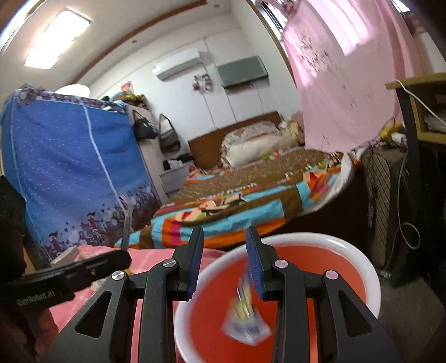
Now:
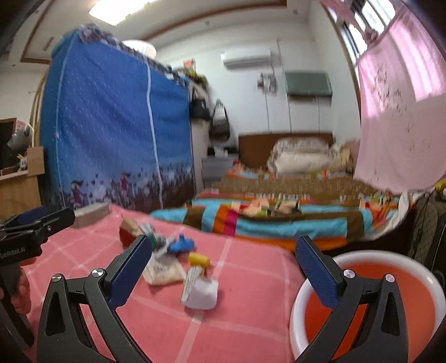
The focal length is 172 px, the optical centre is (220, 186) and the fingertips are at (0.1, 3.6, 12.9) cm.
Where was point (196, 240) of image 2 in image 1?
[133, 259]
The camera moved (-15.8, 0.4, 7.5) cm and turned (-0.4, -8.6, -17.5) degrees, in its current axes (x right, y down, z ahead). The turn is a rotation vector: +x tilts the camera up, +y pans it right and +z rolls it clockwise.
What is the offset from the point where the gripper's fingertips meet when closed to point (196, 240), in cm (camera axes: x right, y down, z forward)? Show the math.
Match in image 1: (133, 259)
Lens distortion: too large to triangulate
Estimated depth: about 28.9 cm
Right of the camera: about -4.2 cm
Down from the camera: about 9.5 cm
Offset = (right, down, depth) - fingertips = (-4.2, 9.5, 28.9) - (0.1, 3.6, 12.9) = (-4.3, 5.9, 16.0) cm
If I closed now, would that point be between the fingertips? no
